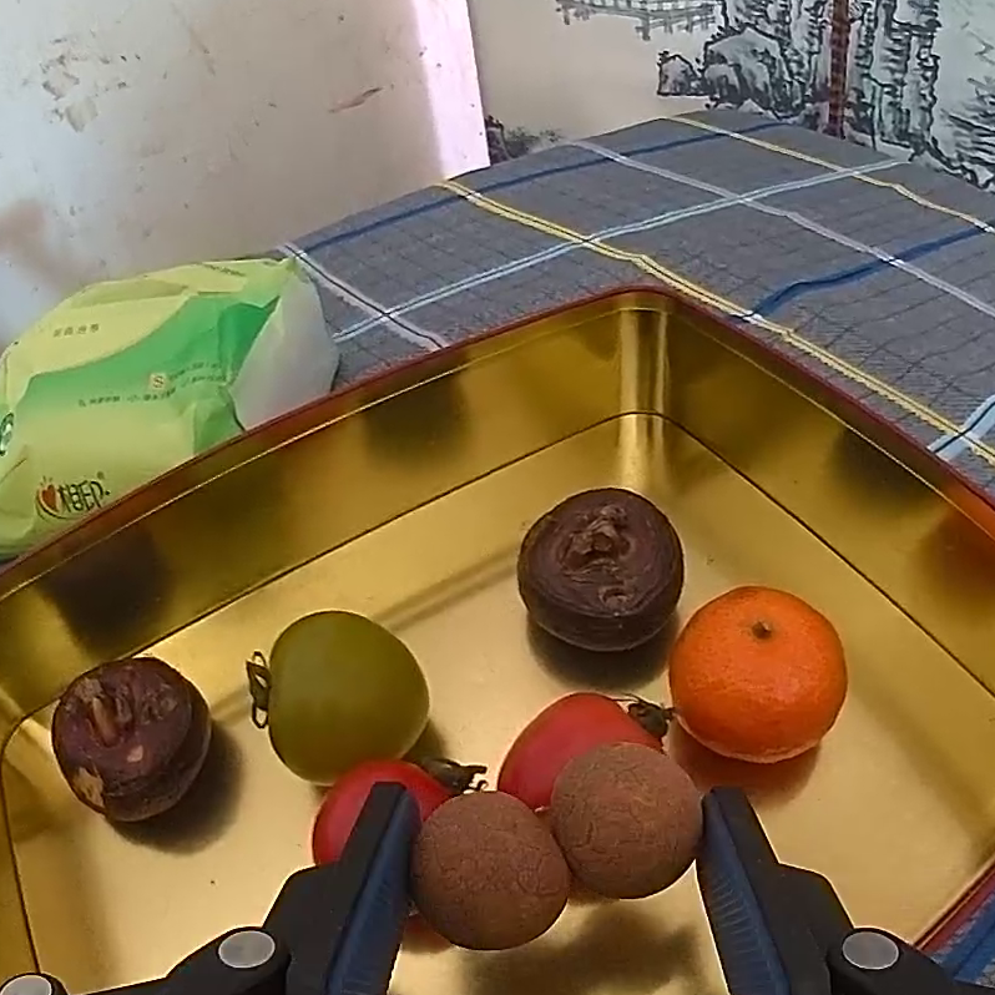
<question>Would a coin placed midway between the orange near x=753, y=671 and the dark brown round fruit near x=601, y=559 be on the right of the dark brown round fruit near x=601, y=559 in the photo?
1. no 2. yes</question>
<answer>2</answer>
<question>If the dark brown round fruit near x=601, y=559 is handed over to where the orange near x=753, y=671 sits, which way does it travel in the image, left or right?
1. right 2. left</question>
<answer>1</answer>
